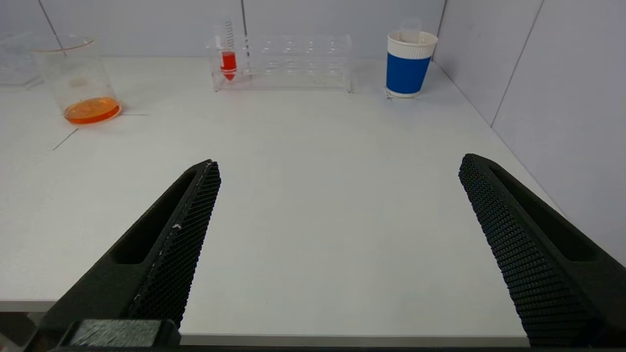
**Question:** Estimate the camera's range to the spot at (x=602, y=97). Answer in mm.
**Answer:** 281 mm.

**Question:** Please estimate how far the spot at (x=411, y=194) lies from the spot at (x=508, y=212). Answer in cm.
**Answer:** My estimate is 25.8 cm.

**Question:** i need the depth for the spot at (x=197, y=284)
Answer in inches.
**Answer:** Estimated at 10.1 in.

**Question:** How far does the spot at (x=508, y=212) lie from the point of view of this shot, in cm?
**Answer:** It's about 9.2 cm away.

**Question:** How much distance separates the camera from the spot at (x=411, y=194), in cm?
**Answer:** Roughly 34.6 cm.

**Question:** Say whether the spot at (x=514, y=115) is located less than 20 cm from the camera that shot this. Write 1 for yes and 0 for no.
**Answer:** 0

